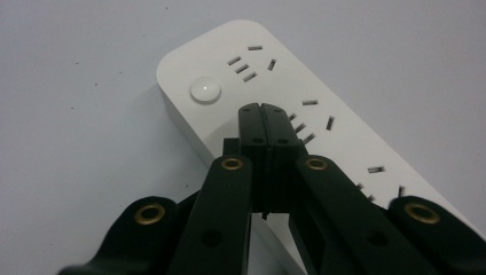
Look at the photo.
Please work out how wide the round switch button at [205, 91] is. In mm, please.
14 millimeters
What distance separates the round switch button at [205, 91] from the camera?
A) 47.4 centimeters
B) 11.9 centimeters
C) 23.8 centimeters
B
